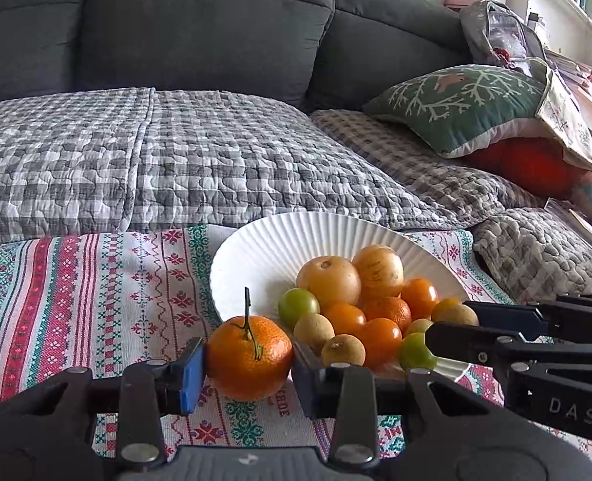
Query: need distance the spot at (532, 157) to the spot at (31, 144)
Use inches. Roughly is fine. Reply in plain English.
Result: From the spot at (532, 157) to the spot at (31, 144) it is 30 inches.
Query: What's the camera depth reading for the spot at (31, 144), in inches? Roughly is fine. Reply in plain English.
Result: Seen from the camera, the spot at (31, 144) lies at a depth of 13 inches.
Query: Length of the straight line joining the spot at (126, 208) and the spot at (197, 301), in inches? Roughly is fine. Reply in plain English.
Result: Going straight from the spot at (126, 208) to the spot at (197, 301) covers 5 inches.
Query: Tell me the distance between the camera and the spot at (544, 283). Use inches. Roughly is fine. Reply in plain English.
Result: The spot at (544, 283) has a depth from the camera of 14 inches.
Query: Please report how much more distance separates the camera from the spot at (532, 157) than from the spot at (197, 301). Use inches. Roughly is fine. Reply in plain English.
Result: The offset in depth of the spot at (532, 157) relative to the spot at (197, 301) is 11 inches.
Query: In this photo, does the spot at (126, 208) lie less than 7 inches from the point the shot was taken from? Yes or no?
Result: No
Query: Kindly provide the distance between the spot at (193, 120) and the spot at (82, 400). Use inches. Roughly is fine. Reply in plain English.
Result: The actual distance between the spot at (193, 120) and the spot at (82, 400) is close to 21 inches.
